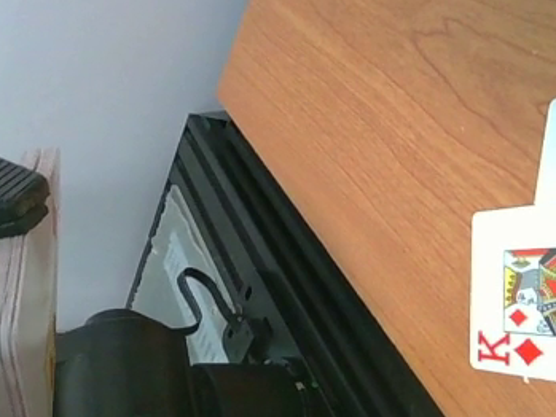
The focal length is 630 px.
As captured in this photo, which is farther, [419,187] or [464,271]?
[419,187]

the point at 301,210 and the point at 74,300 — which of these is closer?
the point at 301,210

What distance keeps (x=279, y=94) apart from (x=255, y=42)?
0.062 m

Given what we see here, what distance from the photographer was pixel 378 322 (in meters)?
0.329

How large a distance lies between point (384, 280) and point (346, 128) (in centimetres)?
9.1

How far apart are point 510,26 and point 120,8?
325 mm

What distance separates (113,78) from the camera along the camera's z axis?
20.50 inches

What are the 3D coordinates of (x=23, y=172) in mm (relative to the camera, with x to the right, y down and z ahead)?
(-44, -6, 103)

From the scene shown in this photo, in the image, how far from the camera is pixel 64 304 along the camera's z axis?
645mm

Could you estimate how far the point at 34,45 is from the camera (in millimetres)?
481

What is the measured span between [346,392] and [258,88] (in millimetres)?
222

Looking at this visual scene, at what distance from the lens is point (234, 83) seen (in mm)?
480

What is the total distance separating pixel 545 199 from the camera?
0.790ft

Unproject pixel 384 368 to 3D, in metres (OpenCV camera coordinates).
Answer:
(0.054, 0.081, 0.320)

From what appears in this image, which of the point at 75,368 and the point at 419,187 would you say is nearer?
the point at 75,368

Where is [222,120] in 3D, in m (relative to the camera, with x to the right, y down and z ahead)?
(-0.050, -0.078, 0.555)

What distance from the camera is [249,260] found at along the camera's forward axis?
1.422 feet

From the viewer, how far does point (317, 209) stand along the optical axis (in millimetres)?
366

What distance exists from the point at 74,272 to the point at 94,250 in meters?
0.035

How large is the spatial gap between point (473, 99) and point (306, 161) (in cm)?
12.4

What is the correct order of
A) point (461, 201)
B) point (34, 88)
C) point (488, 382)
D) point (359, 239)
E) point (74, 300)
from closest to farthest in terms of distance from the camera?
1. point (488, 382)
2. point (461, 201)
3. point (359, 239)
4. point (34, 88)
5. point (74, 300)

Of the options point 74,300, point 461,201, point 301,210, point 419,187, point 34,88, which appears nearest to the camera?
point 461,201

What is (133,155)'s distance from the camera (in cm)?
57.0
